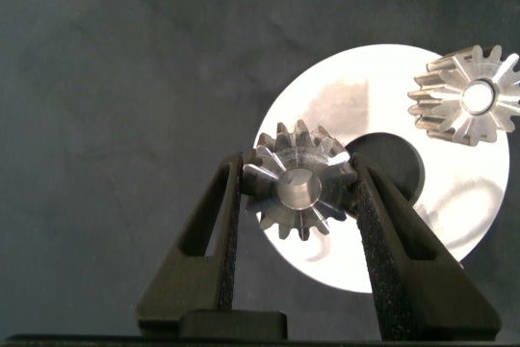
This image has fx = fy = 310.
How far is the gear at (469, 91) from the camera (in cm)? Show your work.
Physical size ≈ 4.1 cm
Endpoints: (463, 50), (477, 143)
Apparent size = √((477 - 463)² + (143 - 50)²) = 94 px
Depth = focal length × physical size / apparent size = 310 × 4.1 / 94 = 13.5 cm
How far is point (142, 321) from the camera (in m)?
0.064
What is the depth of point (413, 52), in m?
0.158
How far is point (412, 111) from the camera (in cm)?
16.2
